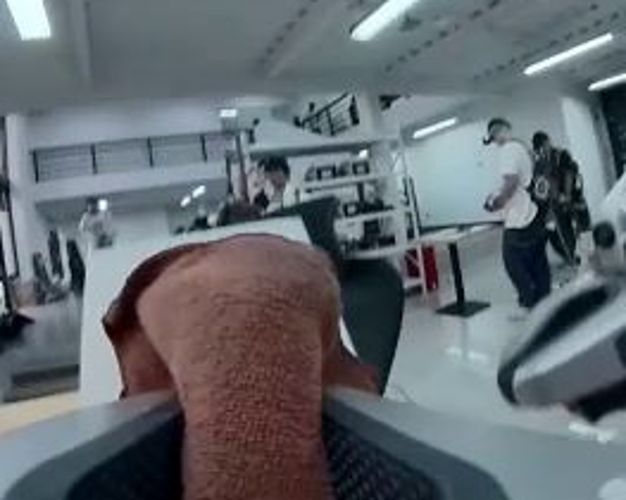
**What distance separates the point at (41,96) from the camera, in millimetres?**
2516 mm

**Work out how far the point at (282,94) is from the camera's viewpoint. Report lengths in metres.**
3.789 m

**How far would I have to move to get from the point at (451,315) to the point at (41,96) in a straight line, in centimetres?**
433.5 cm

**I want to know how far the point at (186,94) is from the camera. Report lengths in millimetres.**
3333 mm

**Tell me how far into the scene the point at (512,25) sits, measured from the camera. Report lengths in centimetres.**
348.3 cm

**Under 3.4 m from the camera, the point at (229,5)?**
Yep

